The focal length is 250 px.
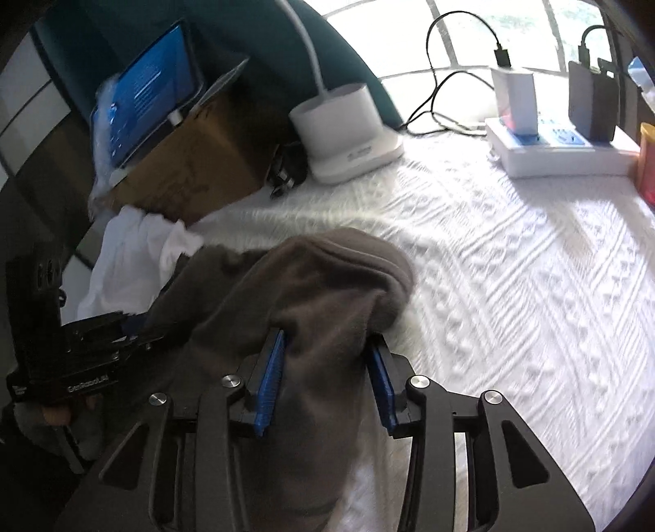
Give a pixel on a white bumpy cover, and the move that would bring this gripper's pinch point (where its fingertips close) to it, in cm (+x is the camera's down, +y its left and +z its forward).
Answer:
(512,266), offset (-3.7, -10.5, -1.4)

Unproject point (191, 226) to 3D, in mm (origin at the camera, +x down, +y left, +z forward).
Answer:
(-59, 191, 323)

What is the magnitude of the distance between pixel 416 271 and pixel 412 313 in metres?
0.027

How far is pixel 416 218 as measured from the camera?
16.8 centimetres

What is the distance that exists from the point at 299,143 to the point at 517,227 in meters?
0.247

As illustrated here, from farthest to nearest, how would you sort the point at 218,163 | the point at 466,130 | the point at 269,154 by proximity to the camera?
the point at 269,154 → the point at 218,163 → the point at 466,130

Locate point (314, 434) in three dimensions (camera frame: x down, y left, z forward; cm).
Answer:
(7.4, 0.5, 9.5)

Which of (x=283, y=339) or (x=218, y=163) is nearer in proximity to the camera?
(x=283, y=339)

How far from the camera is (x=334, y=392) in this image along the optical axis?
10.5 cm

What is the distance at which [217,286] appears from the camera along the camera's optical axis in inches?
6.27

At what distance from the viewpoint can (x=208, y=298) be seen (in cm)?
15.6

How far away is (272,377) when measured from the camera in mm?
88

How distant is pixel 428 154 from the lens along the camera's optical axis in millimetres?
209

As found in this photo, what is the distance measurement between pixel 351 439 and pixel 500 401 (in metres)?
0.069

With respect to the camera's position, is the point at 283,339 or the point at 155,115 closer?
the point at 283,339

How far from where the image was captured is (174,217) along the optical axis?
313 millimetres

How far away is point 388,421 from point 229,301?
0.114 meters

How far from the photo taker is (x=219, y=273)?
0.536 feet
